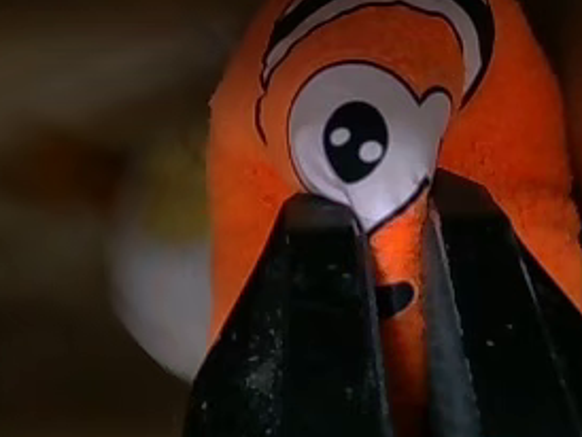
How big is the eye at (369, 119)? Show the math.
True size ≈ 1.7 cm
Edges: (339, 200), (387, 73)
Apparent size = sqrt((387 - 339)^2 + (200 - 73)^2) = 136 px
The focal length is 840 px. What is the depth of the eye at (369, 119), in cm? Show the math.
Distance from the camera = focal length * true size / apparent size = 840 * 1.7 / 136 = 10.5 cm
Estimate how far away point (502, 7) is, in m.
0.107
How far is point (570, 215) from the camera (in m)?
0.104
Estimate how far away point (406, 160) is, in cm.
9.6
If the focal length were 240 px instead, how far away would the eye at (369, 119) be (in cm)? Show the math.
Distance from the camera = focal length * true size / apparent size = 240 * 1.7 / 136 = 3.0 cm
